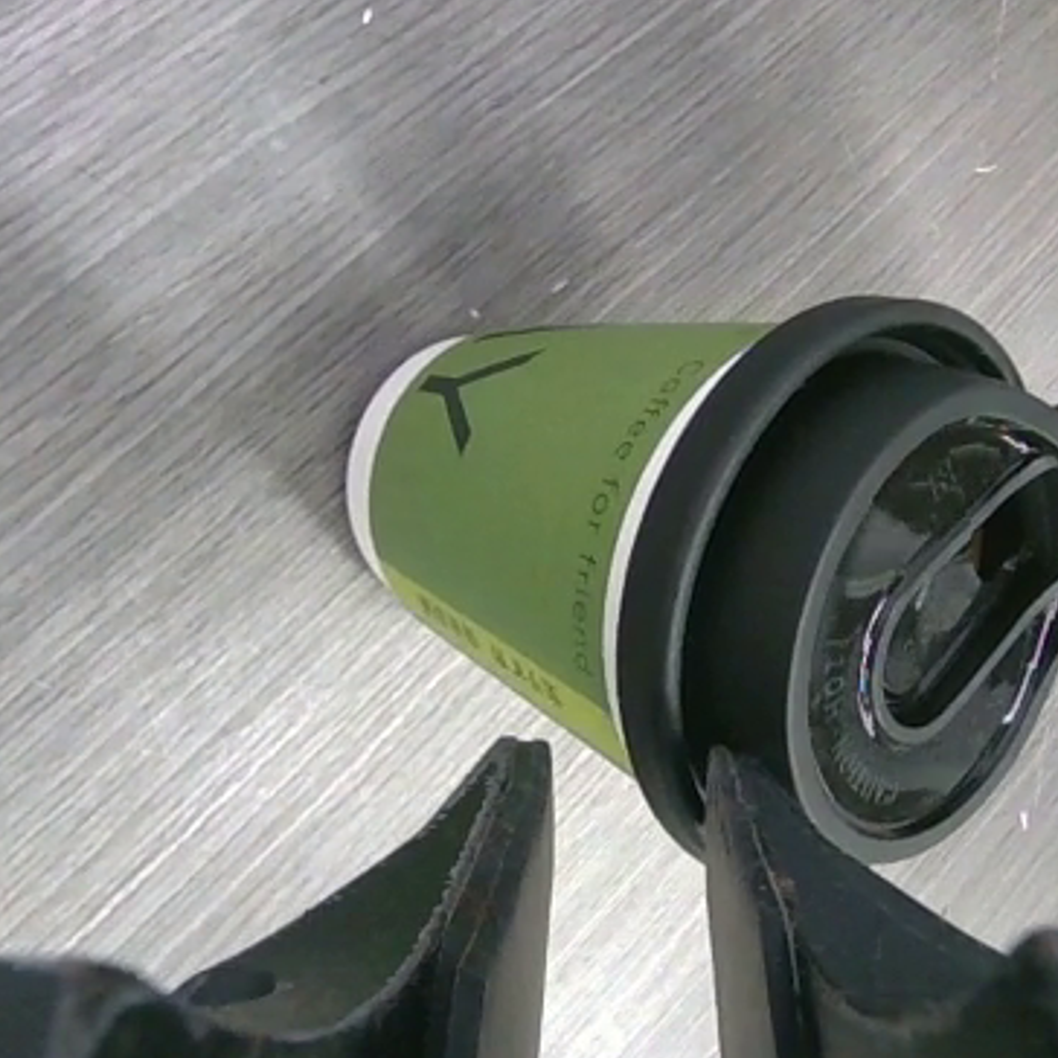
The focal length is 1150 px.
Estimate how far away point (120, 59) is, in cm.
18.8
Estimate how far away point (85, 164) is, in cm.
18.9
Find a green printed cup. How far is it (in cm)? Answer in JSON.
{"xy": [626, 510], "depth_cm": 14.2}
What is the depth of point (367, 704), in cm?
25.0
